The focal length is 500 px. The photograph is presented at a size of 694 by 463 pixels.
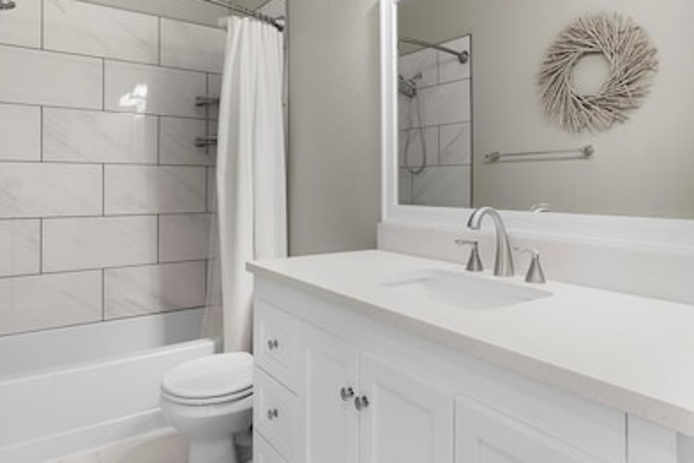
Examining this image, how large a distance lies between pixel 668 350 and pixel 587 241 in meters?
0.47

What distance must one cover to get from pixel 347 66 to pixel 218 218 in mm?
972

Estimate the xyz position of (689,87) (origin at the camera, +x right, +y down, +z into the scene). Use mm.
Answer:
(713, -302, 1020)

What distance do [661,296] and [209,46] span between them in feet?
8.93

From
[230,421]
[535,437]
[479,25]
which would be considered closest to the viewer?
[535,437]

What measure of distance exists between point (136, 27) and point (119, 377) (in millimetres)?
1840

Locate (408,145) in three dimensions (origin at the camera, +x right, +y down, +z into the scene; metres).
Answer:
(0.22, -0.31, 1.76)

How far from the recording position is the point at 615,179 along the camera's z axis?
3.83ft

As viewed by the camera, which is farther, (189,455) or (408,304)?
(189,455)

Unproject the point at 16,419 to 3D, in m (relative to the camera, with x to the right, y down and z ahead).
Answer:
(-1.28, 0.72, 2.00)

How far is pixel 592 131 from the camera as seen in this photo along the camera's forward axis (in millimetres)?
1207

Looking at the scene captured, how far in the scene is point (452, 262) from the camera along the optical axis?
1.62 metres

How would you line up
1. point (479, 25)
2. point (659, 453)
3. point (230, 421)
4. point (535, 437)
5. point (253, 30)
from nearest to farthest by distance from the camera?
1. point (659, 453)
2. point (535, 437)
3. point (479, 25)
4. point (230, 421)
5. point (253, 30)

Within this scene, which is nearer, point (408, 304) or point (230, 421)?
point (408, 304)

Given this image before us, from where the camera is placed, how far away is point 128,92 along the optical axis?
8.88 feet

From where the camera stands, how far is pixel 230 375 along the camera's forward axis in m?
1.98

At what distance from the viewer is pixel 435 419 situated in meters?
0.96

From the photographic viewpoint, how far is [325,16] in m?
2.08

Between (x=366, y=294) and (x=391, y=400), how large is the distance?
23cm

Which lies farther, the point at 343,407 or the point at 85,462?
the point at 85,462

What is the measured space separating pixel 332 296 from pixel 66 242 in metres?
2.02

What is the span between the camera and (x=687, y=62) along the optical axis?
1017 millimetres

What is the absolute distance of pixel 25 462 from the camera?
2.04 meters
